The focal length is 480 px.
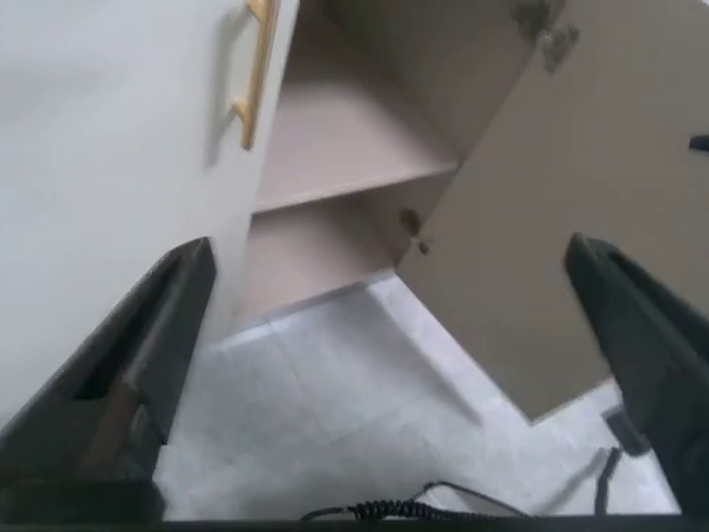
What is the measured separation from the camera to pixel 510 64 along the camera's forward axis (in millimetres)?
641

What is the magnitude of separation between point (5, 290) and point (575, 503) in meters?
1.010

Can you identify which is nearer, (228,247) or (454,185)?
(228,247)

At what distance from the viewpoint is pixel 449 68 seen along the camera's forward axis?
0.728m

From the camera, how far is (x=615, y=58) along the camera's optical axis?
1.767ft

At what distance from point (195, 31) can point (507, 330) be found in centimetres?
65.5

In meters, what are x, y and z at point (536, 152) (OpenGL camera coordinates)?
(0.243, 0.151, -0.640)

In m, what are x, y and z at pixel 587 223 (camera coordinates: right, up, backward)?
(0.301, 0.055, -0.620)

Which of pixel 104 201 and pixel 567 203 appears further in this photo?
pixel 567 203

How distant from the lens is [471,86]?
702mm

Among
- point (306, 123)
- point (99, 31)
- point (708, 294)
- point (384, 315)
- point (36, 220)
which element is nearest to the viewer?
point (99, 31)

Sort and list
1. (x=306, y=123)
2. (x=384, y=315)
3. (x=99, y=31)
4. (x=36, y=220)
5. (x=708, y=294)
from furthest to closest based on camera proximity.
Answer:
(x=384, y=315)
(x=306, y=123)
(x=708, y=294)
(x=36, y=220)
(x=99, y=31)

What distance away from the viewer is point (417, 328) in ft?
3.378

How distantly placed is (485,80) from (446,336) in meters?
0.551

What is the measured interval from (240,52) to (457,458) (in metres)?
0.804

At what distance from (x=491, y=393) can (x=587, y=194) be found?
1.769 ft

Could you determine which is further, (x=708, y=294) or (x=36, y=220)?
(x=708, y=294)

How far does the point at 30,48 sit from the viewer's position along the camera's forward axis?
282 mm

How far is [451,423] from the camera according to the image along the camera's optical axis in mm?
940

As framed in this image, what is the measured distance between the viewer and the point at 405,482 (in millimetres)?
848

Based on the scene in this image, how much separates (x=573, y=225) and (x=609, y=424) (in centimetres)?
65.3

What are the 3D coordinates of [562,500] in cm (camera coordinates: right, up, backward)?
(40.9, -46.2, -93.2)

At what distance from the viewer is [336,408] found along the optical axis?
881mm
